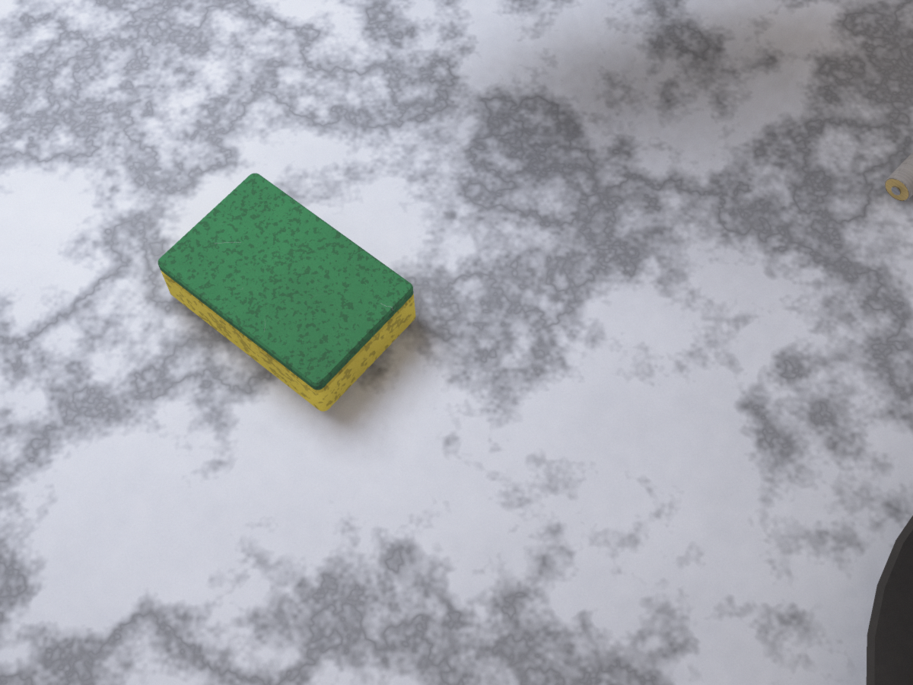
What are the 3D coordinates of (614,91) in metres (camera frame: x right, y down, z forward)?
(0.081, -0.129, 0.684)

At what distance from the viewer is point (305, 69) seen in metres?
0.69

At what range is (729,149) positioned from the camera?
26.19 inches

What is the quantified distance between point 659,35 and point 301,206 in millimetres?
220

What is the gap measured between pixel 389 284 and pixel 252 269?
0.06 metres

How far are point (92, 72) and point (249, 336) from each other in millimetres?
201

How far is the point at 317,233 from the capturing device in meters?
0.61

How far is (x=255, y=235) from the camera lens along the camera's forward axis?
61.2cm

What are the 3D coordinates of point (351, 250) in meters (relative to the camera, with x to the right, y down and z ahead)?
(-0.048, -0.042, 0.608)

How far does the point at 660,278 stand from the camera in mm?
631

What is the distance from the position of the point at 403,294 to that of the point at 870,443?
21.8cm

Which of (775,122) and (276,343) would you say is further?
(775,122)

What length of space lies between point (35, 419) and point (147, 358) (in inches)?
2.25

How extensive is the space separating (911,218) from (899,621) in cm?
21.2

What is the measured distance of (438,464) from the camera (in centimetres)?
58.9

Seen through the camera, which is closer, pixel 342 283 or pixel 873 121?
pixel 342 283

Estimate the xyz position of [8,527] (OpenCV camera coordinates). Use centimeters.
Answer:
(-19.5, 8.1, 57.9)

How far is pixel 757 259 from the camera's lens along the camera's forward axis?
63.5cm

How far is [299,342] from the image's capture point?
0.59m

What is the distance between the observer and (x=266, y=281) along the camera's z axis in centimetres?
60.1
